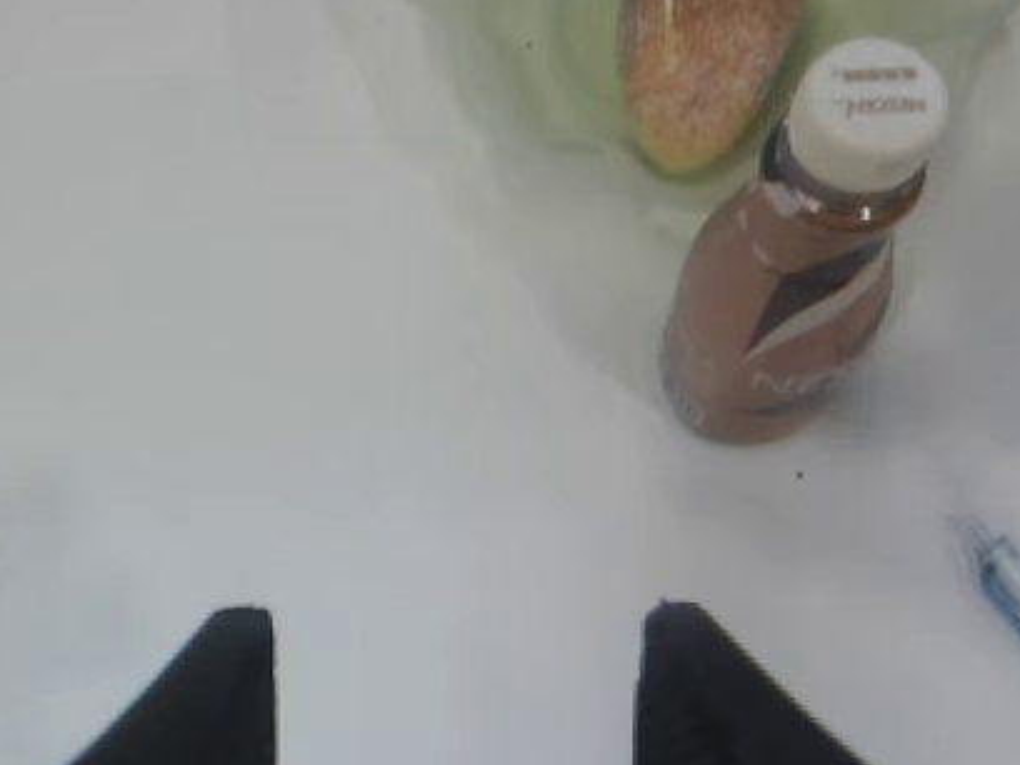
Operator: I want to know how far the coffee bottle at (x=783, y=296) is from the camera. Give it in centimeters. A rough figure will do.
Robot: approximately 32 cm
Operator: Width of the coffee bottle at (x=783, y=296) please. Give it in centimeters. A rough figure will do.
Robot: approximately 5 cm
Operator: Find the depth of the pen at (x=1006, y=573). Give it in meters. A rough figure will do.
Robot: approximately 0.38 m
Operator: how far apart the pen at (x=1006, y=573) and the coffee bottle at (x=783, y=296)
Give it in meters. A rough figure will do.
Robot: approximately 0.13 m
